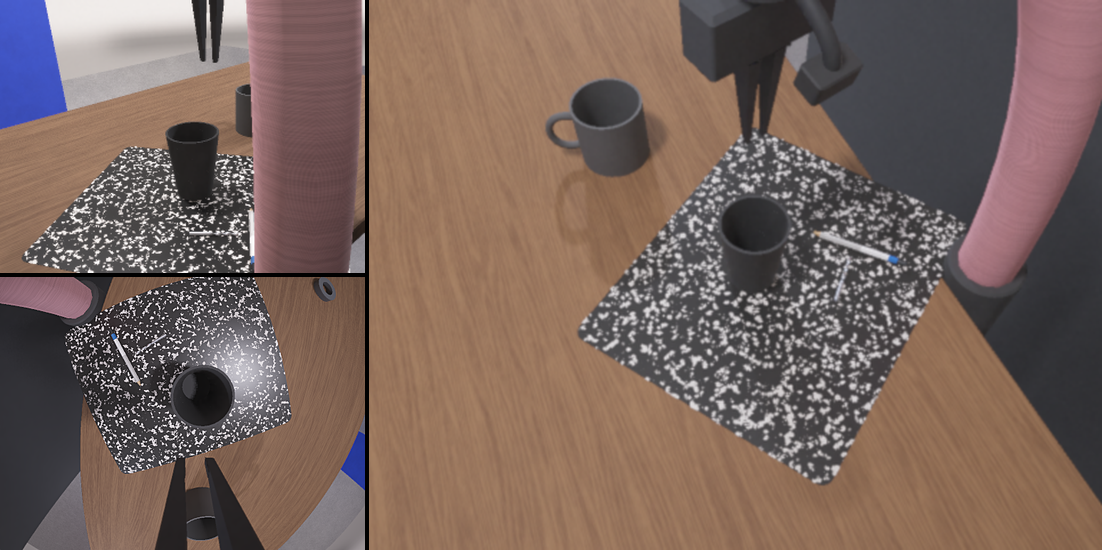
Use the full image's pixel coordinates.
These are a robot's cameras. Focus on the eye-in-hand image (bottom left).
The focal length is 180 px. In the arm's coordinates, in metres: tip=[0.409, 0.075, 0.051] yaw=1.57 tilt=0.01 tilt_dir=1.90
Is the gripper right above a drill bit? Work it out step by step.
Drill bit: at (152, 342)
Where the gripper would land: (187, 406)
Error right in the picture ≈ -0.057 m
Error up in the picture ≈ 0.097 m
Picture right, in the arm's axes = (cos(yaw), sin(yaw)) = (cos(1.57), sin(1.57)) = (0.001, 1.000)
Picture up, in the arm's axes = (-sin(yaw), cos(yaw)) = (-1.000, 0.001)
Move = error right · picture right + error up · picture up = -0.057 · (0.001, 1.000) + 0.097 · (-1.000, 0.001) = (-0.097, -0.057) m
New position = tip + move = (0.409, 0.075) + (-0.097, -0.057) = (0.312, 0.018) m
Length of the move = √((-0.097)² + (-0.057)²) = 0.113 m
Lined up (within 0.02 m)? 0.113 ≥ 0.02, so no
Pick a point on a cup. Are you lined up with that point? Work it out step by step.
Cup: at (202, 396)
Where the gripper would land: (187, 406)
Error right in the picture ≈ 0.028 m
Error up in the picture ≈ 0.006 m
Picture right, in the arm's axes = (cos(yaw), sin(yaw)) = (cos(1.57), sin(1.57)) = (0.001, 1.000)
Picture up, in the arm's axes = (-sin(yaw), cos(yaw)) = (-1.000, 0.001)
Move = error right · picture right + error up · picture up = 0.028 · (0.001, 1.000) + 0.006 · (-1.000, 0.001) = (-0.006, 0.028) m
New position = tip + move = (0.409, 0.075) + (-0.006, 0.028) = (0.403, 0.103) m
Length of the move = √((-0.006)² + 0.028²) = 0.029 m
Lined up (within 0.02 m)? 0.029 ≥ 0.02, so no
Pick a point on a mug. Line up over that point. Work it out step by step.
Mug: at (200, 510)
Where the gripper would land: (187, 406)
Error right in the picture ≈ 0.030 m
Error up in the picture ≈ -0.192 m
Picture right, in the arm's axes = (cos(yaw), sin(yaw)) = (cos(1.57), sin(1.57)) = (0.001, 1.000)
Picture up, in the arm's axes = (-sin(yaw), cos(yaw)) = (-1.000, 0.001)
Move = error right · picture right + error up · picture up = 0.030 · (0.001, 1.000) + (-0.192) · (-1.000, 0.001) = (0.192, 0.030) m
New position = tip + move = (0.409, 0.075) + (0.192, 0.030) = (0.601, 0.105) m
Length of the move = √(0.192² + 0.030²) = 0.194 m
Lined up before the move (within 0.02 m)? 0.194 ≥ 0.02, so no
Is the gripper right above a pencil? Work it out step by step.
Pencil: at (124, 356)
Where the gripper would land: (187, 406)
Error right in the picture ≈ -0.105 m
Error up in the picture ≈ 0.076 m
Picture right, in the arm's axes = (cos(yaw), sin(yaw)) = (cos(1.57), sin(1.57)) = (0.001, 1.000)
Picture up, in the arm's axes = (-sin(yaw), cos(yaw)) = (-1.000, 0.001)
Move = error right · picture right + error up · picture up = -0.105 · (0.001, 1.000) + 0.076 · (-1.000, 0.001) = (-0.076, -0.105) m
New position = tip + move = (0.409, 0.075) + (-0.076, -0.105) = (0.333, -0.030) m
Length of the move = √((-0.076)² + (-0.105)²) = 0.130 m
Lined up (within 0.02 m)? 0.130 ≥ 0.02, so no
